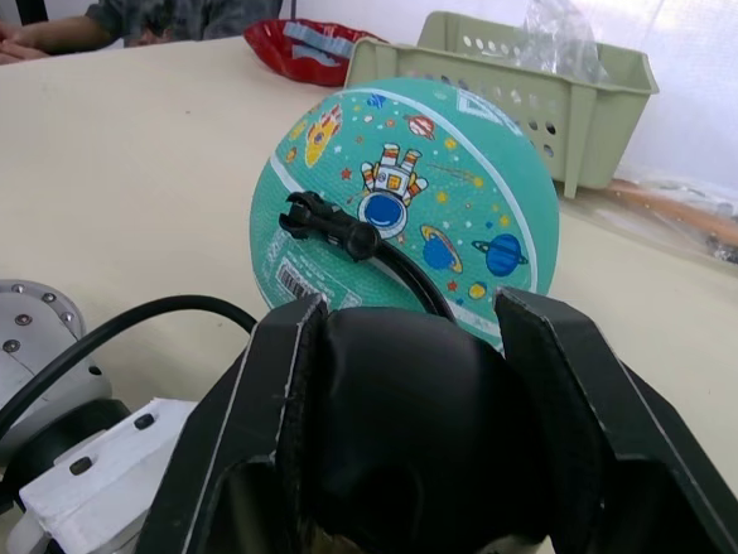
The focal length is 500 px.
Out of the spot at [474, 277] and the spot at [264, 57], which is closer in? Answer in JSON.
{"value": "spot at [474, 277]"}
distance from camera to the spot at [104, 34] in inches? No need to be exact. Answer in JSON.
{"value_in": 45}
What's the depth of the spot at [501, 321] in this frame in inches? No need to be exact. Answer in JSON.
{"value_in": 4}
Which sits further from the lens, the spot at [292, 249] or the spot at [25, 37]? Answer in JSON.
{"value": "spot at [25, 37]"}
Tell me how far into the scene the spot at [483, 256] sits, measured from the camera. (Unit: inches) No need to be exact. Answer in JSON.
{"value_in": 9}
